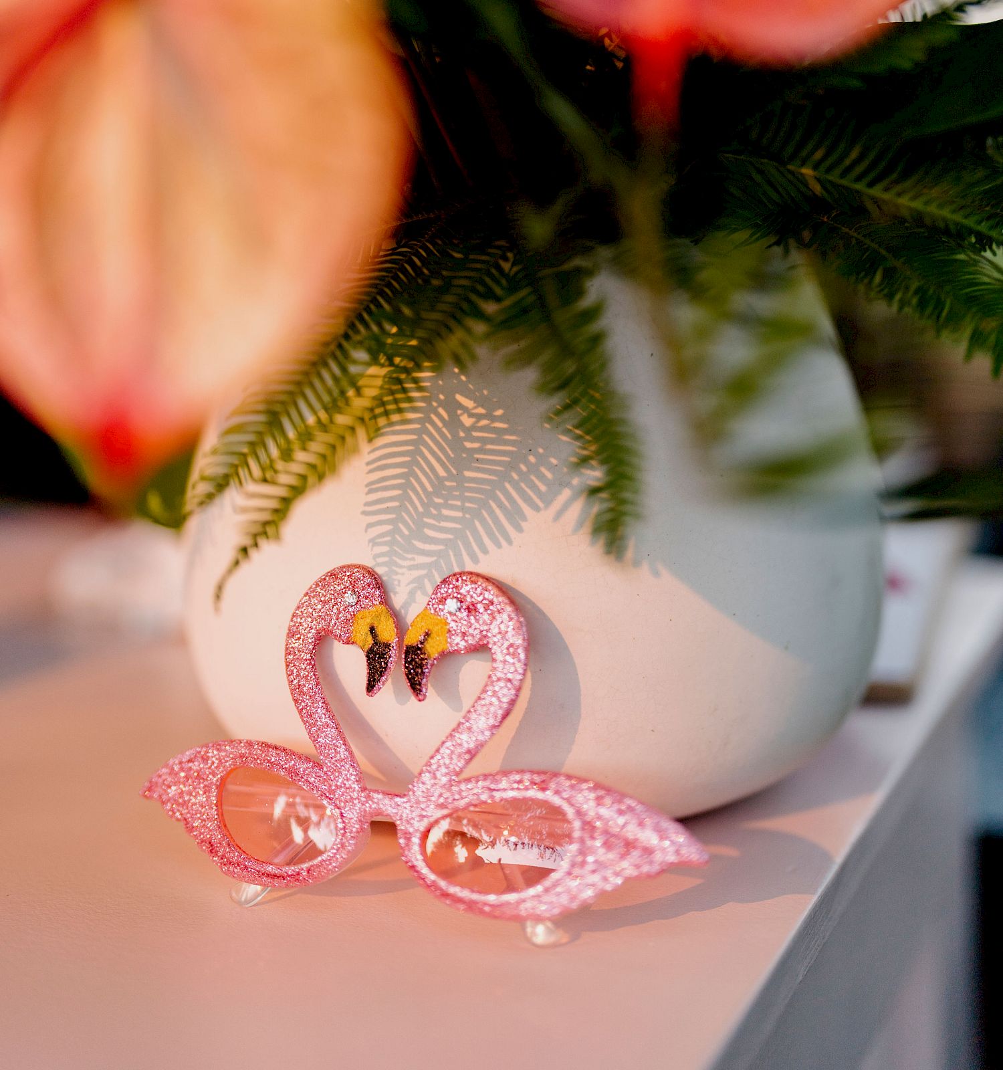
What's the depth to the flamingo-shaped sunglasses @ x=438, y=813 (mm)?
442 millimeters
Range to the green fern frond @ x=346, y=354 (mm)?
407 millimeters
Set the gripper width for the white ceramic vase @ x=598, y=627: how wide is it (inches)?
8.2 inches
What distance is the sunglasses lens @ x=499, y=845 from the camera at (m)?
0.458 meters
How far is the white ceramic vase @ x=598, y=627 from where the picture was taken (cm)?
44.7 centimeters
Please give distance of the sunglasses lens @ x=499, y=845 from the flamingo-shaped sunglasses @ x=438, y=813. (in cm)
2.7 centimeters
